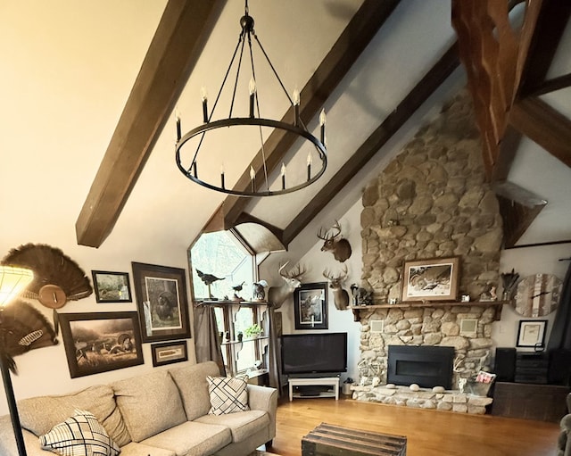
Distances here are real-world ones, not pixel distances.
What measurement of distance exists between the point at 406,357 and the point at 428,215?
88.3 inches

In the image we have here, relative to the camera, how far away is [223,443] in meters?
2.93

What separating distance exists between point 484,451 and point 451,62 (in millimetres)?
4362

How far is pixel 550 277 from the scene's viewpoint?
4543 mm

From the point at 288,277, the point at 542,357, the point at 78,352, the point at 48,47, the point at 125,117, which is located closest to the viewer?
the point at 48,47

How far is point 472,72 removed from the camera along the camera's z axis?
12.2ft

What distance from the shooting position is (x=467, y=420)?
421 cm

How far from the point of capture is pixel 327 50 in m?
3.08

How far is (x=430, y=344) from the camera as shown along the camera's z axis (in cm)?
504

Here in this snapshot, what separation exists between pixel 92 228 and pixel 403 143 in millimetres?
4627

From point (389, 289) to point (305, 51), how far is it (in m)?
3.90

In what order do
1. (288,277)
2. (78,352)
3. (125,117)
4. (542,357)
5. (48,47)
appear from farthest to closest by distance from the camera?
(288,277)
(542,357)
(78,352)
(125,117)
(48,47)

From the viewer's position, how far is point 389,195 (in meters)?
5.50

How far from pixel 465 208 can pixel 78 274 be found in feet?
16.8

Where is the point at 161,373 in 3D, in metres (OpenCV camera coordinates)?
(-1.27, 1.48, 3.36)

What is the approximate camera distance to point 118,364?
10.6 ft

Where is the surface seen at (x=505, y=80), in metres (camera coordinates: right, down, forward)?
(1.52, -1.02, 2.28)

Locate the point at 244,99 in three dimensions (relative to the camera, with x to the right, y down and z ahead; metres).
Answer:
(-0.37, -1.19, 3.04)

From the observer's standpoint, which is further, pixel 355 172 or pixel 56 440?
pixel 355 172

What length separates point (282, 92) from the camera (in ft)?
10.3

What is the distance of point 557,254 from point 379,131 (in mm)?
2991

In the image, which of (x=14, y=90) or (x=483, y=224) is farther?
(x=483, y=224)

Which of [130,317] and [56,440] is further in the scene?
[130,317]
